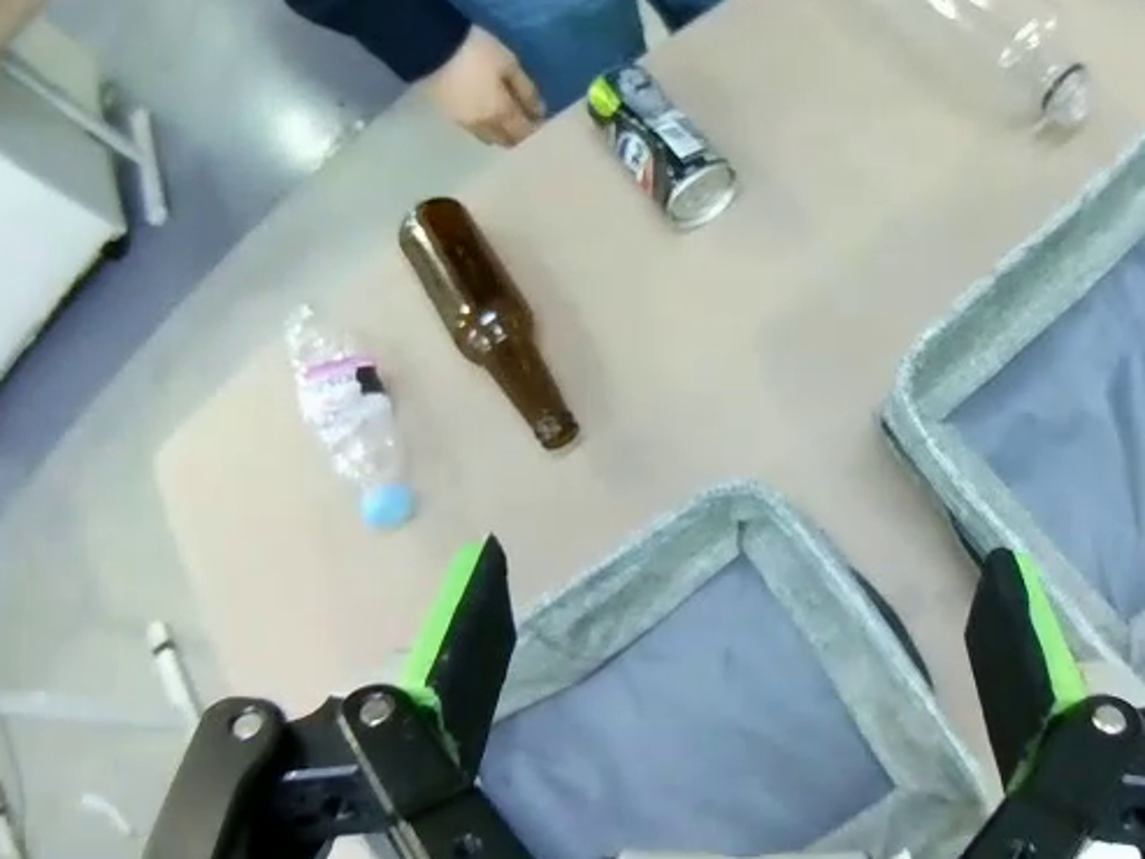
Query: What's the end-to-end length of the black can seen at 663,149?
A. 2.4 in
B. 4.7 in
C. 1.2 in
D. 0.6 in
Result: B. 4.7 in
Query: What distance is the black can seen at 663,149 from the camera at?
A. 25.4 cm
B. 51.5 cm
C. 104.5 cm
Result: B. 51.5 cm
